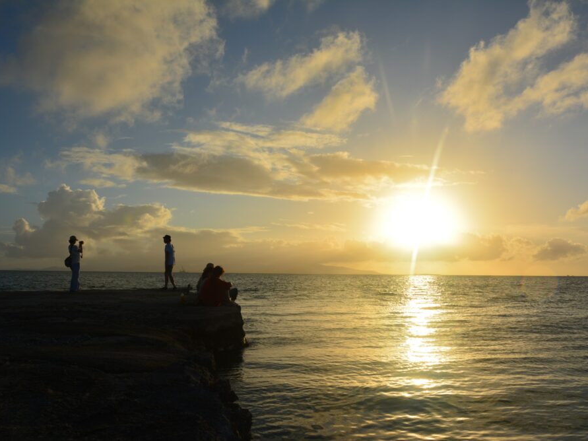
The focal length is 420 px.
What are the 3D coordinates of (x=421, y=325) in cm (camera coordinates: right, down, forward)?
(735, 609, 2376)

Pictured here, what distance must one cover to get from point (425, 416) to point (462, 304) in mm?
37499

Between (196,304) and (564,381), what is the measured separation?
39.1ft

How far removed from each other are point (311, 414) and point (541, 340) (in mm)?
14992

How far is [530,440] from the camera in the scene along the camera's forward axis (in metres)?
7.35

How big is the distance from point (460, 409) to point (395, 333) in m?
11.4

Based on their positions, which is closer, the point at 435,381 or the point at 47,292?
the point at 435,381

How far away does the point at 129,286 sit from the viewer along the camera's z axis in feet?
220

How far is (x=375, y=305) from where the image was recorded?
38.5 metres

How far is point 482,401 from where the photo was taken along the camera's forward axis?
9.44 meters

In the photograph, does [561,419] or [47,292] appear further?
[47,292]

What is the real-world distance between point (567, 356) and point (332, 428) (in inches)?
479

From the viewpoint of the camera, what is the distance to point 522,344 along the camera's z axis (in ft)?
57.3

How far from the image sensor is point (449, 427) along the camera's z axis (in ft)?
25.8

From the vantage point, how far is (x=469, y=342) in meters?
17.9

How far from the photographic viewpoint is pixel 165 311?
1352 centimetres

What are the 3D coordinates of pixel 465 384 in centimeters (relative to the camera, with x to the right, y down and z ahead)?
(453, 434, 1083)

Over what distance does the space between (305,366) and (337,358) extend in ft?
4.86

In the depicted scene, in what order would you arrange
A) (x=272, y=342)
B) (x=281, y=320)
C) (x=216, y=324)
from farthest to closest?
1. (x=281, y=320)
2. (x=272, y=342)
3. (x=216, y=324)

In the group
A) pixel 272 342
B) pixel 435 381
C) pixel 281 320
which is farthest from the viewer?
pixel 281 320

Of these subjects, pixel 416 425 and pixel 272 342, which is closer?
pixel 416 425

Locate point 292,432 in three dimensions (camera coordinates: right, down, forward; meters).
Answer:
(-0.02, 3.89, 7.63)

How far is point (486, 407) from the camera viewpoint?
9.02m
